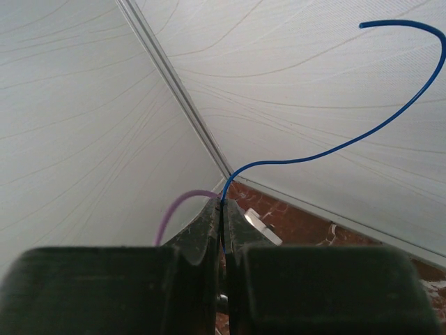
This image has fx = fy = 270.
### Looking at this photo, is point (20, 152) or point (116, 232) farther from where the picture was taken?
point (116, 232)

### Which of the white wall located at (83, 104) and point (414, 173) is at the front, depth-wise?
point (414, 173)

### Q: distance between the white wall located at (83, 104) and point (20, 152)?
about 0.180 m

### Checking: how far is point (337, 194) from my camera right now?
about 0.624 m

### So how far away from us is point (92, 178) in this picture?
about 0.737 m

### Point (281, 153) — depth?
about 0.671 m

